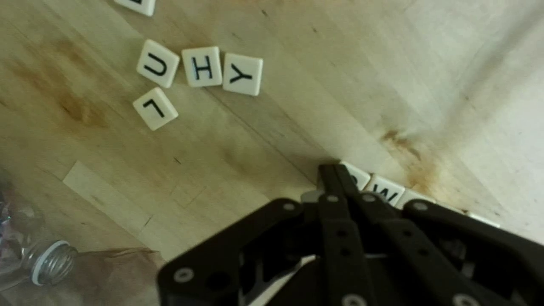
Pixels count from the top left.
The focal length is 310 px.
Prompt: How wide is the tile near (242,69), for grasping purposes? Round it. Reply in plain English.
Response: Edge to edge, the tile near (242,69) spans 2 centimeters.

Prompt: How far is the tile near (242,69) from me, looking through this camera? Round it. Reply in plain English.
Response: The z-distance from the camera to the tile near (242,69) is 15 centimeters.

